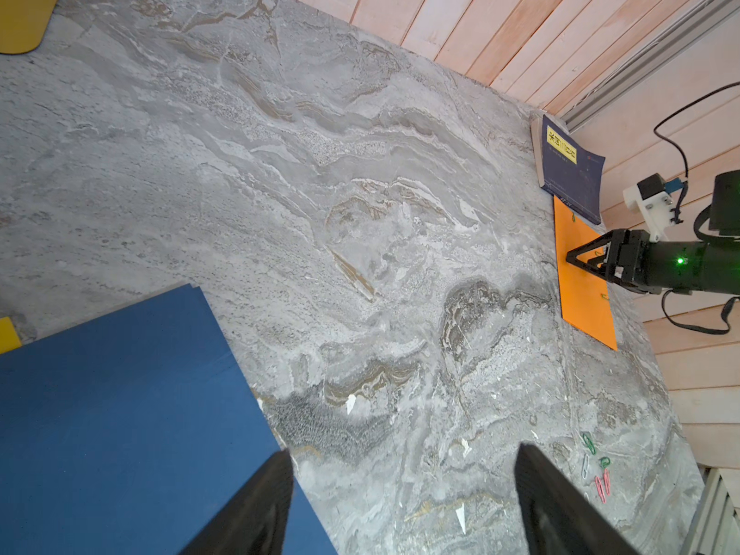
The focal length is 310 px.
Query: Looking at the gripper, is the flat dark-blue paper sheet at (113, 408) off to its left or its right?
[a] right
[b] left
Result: b
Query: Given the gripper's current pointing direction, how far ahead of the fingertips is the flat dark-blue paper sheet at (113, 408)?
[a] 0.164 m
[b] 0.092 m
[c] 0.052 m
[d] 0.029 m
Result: c
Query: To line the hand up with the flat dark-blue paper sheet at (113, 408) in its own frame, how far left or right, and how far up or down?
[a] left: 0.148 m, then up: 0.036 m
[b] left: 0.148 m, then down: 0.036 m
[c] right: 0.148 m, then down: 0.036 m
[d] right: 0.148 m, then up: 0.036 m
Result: b
